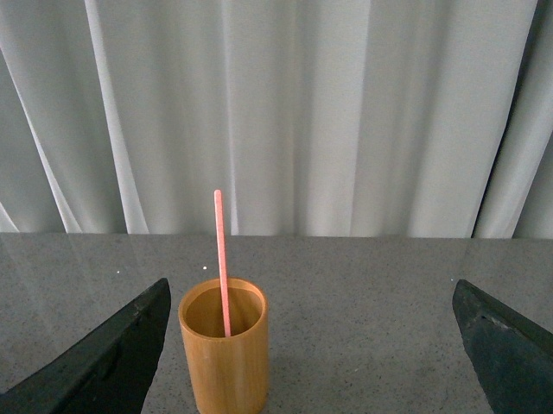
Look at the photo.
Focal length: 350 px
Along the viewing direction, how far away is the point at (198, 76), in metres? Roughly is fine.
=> ~0.54 m
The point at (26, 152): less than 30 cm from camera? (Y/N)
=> N
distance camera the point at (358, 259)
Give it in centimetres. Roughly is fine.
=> ~58 cm
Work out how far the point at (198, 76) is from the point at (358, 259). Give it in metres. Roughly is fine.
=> ~0.40 m
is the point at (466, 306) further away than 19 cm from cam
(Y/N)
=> N
